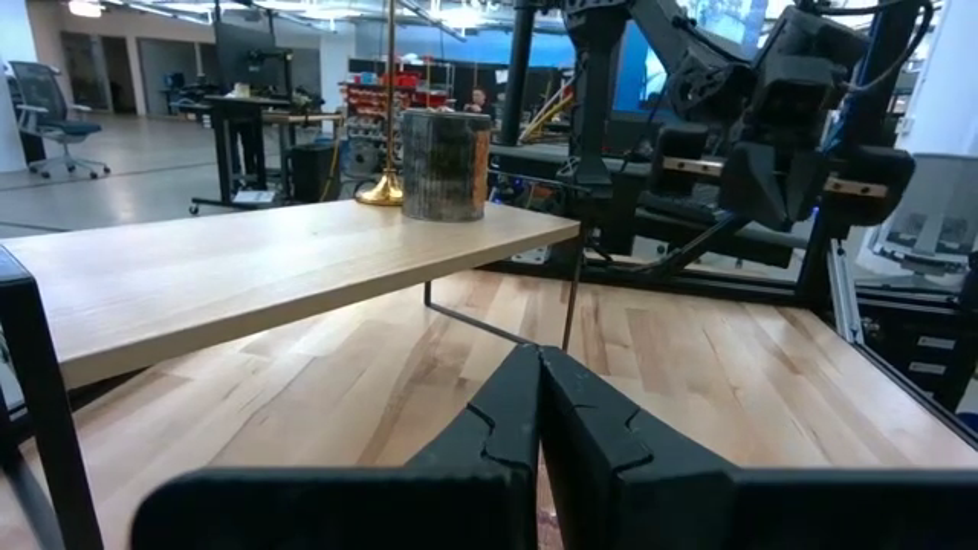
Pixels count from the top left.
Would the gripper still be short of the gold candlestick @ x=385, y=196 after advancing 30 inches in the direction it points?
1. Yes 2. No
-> 2.
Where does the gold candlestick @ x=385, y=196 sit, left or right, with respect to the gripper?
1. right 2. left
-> 2.
